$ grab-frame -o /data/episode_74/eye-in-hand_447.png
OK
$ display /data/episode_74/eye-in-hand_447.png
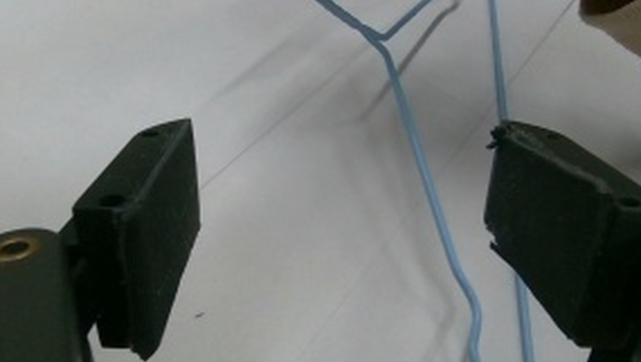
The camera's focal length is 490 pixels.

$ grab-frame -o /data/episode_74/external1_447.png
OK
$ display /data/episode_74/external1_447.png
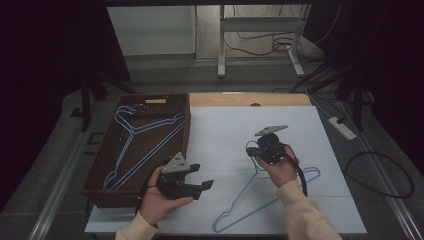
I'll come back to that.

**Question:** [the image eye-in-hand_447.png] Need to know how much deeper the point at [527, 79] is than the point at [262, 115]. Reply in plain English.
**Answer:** Around 2.5 in deeper.

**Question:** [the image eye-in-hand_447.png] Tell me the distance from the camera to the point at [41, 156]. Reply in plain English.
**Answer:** About 9.6 in.

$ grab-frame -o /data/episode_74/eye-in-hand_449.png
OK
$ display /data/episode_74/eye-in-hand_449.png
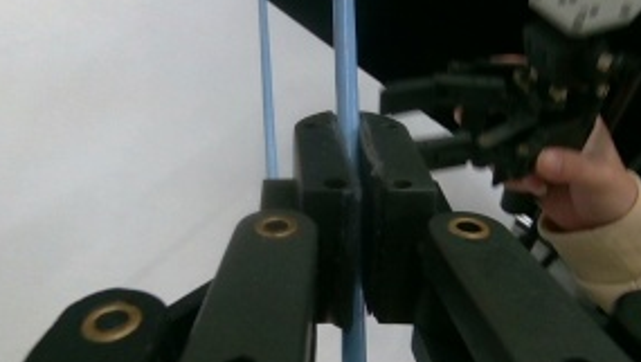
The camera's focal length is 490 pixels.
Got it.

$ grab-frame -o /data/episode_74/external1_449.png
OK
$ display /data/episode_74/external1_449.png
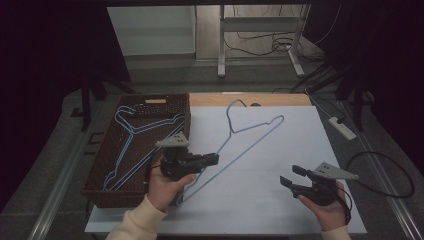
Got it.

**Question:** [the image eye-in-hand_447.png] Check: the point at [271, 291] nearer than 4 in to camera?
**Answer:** no

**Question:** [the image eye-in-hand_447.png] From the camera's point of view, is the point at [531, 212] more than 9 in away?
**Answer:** no

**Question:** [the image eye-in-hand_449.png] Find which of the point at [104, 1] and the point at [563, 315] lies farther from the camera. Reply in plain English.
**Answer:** I think the point at [104, 1].

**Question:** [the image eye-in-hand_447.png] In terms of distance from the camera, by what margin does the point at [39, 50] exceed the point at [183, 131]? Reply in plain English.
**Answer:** Looks like 7.1 in.

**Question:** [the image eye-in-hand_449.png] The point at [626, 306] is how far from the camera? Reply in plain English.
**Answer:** Around 2.5 in.

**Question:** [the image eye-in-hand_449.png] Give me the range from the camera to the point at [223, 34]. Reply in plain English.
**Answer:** It's roughly 19.4 in from the lens.

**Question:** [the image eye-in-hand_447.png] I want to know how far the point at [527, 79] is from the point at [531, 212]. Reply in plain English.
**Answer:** Best guess: 11.2 in.

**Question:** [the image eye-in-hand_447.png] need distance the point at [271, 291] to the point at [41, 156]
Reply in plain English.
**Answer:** Just about 5.3 in.

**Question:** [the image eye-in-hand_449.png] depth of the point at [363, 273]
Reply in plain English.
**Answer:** 3.7 in from the camera.

